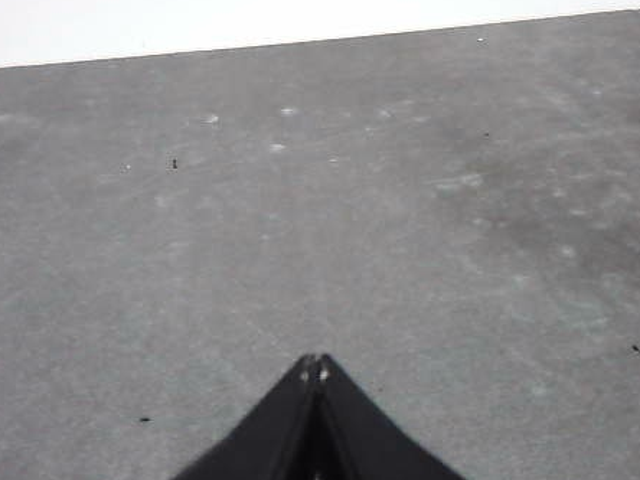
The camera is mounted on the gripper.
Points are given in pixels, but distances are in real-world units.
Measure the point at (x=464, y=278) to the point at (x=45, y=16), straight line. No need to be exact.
22 inches

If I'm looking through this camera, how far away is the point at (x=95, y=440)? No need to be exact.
11 inches

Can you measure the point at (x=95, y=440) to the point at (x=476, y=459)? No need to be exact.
6 inches

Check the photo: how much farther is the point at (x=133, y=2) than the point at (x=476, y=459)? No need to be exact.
17 inches

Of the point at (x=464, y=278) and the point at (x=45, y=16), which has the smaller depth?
The point at (x=464, y=278)

